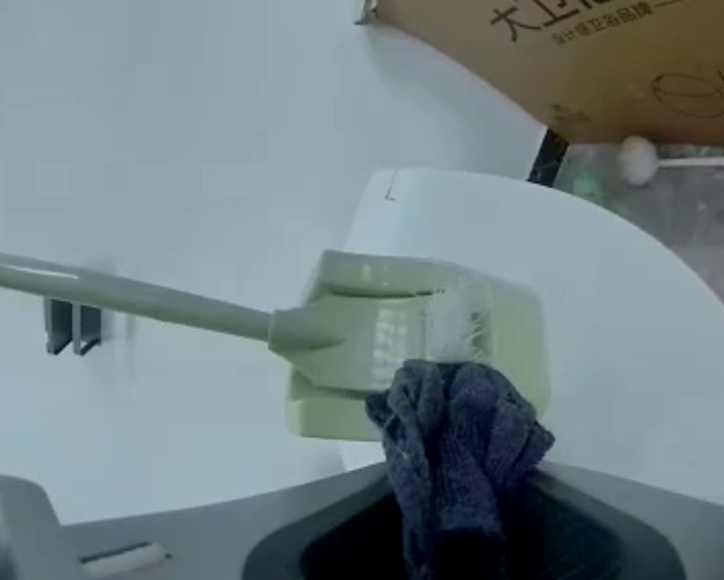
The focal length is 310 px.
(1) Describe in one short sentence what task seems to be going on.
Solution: A cloth seems to be used to wipe or handle a long-handled brush and its base.
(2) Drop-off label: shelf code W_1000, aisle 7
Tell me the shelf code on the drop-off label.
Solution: Shelf code W_1000
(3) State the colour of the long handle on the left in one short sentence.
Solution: The long handle is pale green.
(4) For this image, is the surface at (646, 440) less than 3.2 centimeters away from the camera? Yes or no?
Solution: No.
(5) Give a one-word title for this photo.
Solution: Cleaning
(6) The surface at (555, 60) vs the dark blue cloth at pixel (454, 461), which is nearer the lens? Reply in plain English.
Solution: When the surface at (555, 60) and the dark blue cloth at pixel (454, 461) are compared by distance to the camera, the closer is the dark blue cloth at pixel (454, 461).
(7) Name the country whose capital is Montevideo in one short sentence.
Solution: Montevideo is the capital of Uruguay.
